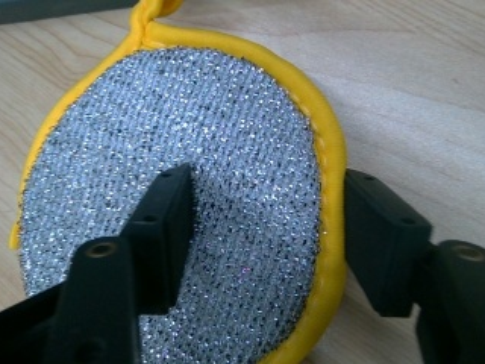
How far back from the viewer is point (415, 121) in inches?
4.55

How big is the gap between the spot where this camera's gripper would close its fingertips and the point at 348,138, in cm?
3.9

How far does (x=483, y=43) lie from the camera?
4.52 inches

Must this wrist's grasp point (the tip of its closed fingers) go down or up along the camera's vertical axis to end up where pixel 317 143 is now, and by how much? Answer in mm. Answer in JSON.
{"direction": "up", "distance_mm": 17}

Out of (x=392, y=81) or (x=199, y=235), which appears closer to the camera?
(x=199, y=235)

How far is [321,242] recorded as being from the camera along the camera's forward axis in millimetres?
84

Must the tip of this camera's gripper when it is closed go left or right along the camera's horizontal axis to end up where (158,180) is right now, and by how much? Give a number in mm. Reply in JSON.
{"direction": "left", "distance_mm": 29}

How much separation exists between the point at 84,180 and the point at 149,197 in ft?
0.149

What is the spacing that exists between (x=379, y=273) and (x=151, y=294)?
4.9 cm

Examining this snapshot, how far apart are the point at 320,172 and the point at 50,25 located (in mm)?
149

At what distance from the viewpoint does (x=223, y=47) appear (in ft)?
0.359

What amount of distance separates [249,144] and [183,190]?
28 mm

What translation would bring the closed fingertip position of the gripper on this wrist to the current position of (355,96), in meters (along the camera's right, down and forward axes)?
(0.034, -0.038, 0.008)

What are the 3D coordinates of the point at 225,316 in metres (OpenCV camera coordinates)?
(-0.005, 0.039, 0.095)

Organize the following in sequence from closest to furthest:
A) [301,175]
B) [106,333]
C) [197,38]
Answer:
1. [106,333]
2. [301,175]
3. [197,38]

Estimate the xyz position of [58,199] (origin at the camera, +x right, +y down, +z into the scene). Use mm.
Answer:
(-62, 6, 110)

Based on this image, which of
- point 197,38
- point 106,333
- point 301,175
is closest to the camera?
point 106,333

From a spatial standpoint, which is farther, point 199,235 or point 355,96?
point 355,96

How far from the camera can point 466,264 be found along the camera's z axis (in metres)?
0.062

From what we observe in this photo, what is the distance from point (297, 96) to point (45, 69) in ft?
0.412

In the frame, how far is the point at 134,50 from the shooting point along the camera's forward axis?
11.4 cm

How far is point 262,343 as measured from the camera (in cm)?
9.3

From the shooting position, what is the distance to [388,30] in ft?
0.399

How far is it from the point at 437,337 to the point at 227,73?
86mm

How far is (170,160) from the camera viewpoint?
10.4 centimetres

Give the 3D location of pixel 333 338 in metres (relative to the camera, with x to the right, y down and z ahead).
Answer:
(0.031, 0.053, 0.111)
